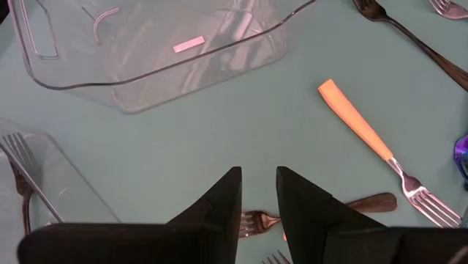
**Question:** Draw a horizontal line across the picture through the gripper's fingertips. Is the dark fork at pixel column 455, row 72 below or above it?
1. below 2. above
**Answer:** 2

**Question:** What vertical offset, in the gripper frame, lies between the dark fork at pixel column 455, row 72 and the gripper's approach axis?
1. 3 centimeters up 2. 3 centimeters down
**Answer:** 1

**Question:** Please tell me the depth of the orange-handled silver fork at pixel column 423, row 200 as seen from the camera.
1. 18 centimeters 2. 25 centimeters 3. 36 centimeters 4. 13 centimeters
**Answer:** 2

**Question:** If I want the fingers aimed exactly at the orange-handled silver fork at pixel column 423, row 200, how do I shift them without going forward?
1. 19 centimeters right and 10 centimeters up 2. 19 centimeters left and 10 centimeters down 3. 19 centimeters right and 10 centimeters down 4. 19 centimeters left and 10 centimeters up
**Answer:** 3

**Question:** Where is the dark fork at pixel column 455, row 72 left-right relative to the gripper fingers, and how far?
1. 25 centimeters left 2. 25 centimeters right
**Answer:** 2

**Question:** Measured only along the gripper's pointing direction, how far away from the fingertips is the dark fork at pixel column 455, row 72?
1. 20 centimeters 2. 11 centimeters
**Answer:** 1

